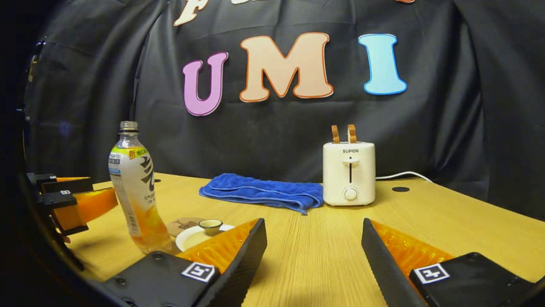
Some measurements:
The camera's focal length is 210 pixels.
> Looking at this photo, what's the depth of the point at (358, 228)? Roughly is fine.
The depth is 32 centimetres.
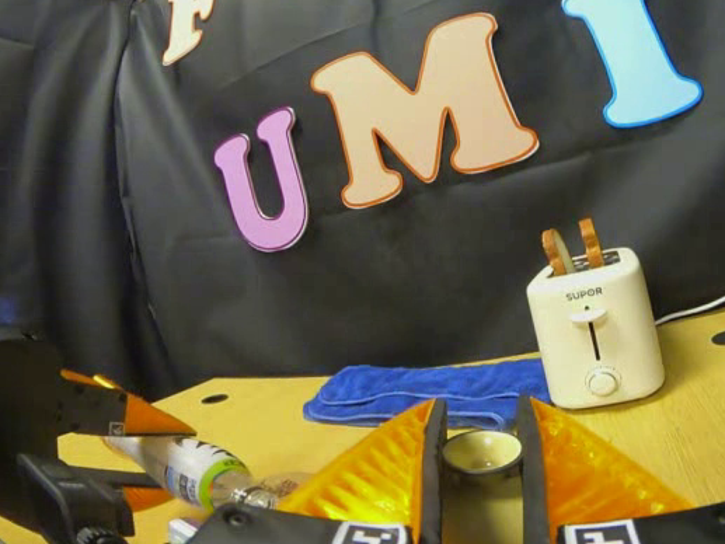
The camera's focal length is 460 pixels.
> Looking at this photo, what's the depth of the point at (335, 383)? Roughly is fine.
The depth is 66 centimetres.
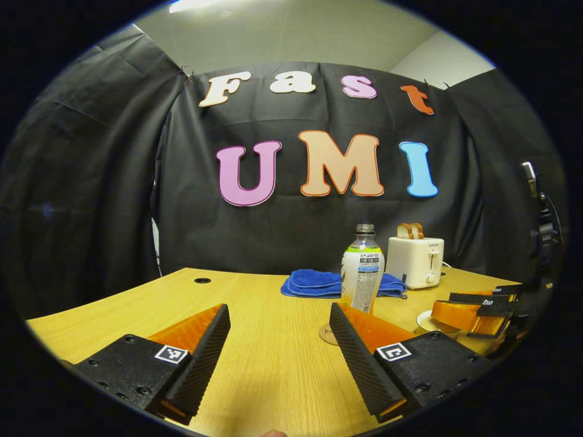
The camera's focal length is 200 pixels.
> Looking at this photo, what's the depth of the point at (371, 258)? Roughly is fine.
The depth is 23 centimetres.
